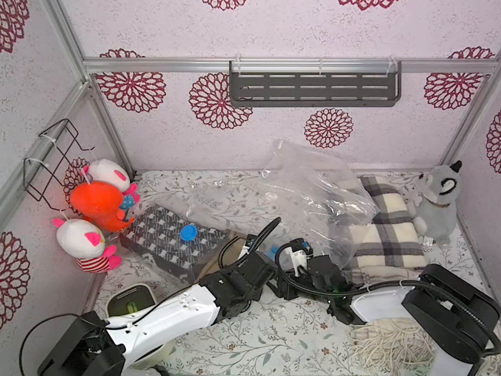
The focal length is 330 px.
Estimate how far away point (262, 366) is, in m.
0.814
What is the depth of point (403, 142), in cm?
118.8
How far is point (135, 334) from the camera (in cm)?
45.9
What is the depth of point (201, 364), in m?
0.816
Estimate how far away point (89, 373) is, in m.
0.414
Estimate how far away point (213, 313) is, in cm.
56.2
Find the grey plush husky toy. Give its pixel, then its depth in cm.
(429, 214), 98.7 cm
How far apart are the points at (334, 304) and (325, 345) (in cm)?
19.6
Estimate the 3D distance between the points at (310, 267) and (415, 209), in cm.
49.6
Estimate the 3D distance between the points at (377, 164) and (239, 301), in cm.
87.7
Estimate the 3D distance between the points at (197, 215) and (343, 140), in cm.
57.8
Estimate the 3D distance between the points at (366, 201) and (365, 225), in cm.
15.0
